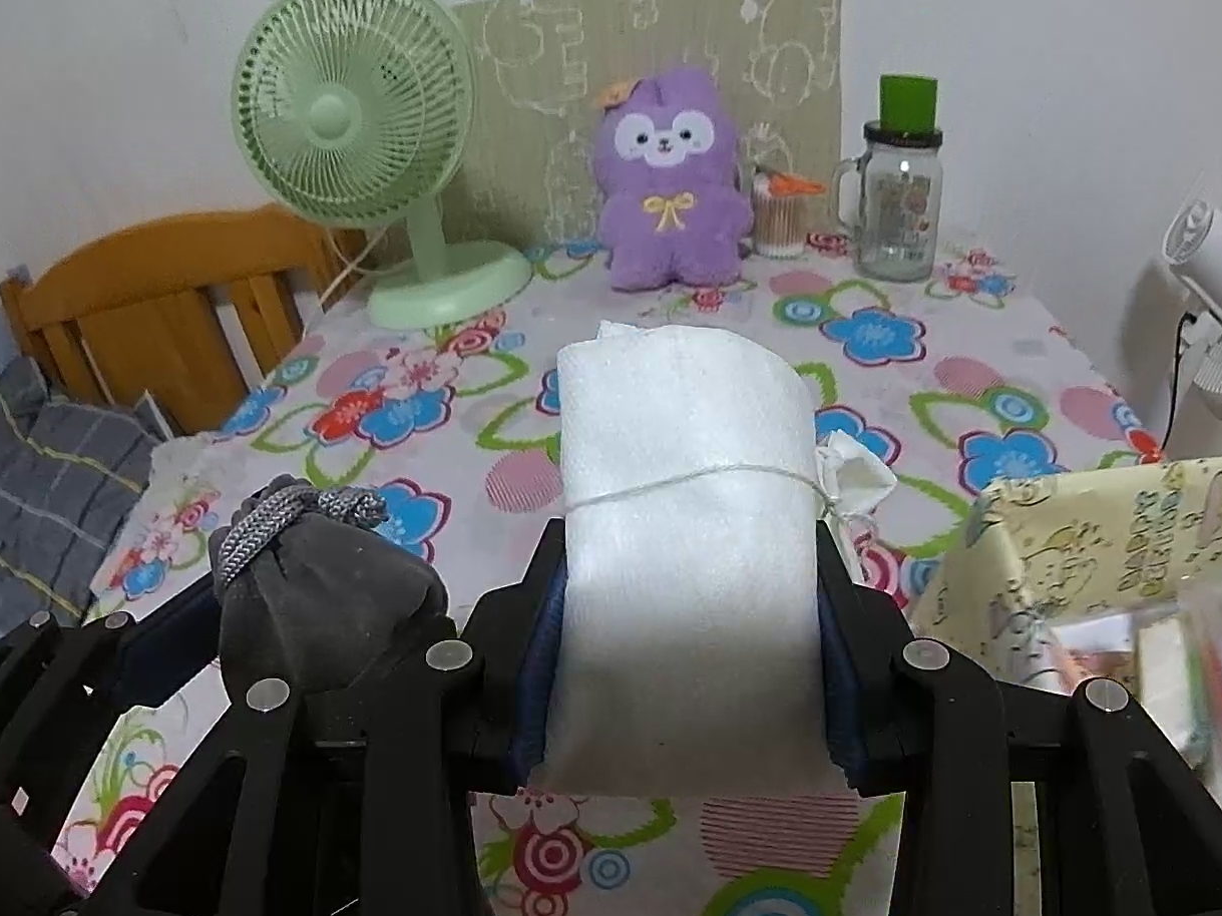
If this photo were rotated 90 degrees counterclockwise, would the green fan be below or above the purple plush?
Below.

Loading items starting from the right side of the image, is the purple plush loaded after or before the green fan?
Before.

Splitting the photo down the middle, which half would be safe to throw away if the part of the yellow cartoon-print fabric bin near column 1068, row 543 is needed, right or left?
Left.

Were the yellow cartoon-print fabric bin near column 1068, row 543 exchanged with an item placed at the very middle of the picture, in which direction, right or left, would the yellow cartoon-print fabric bin near column 1068, row 543 be carried?
Left.

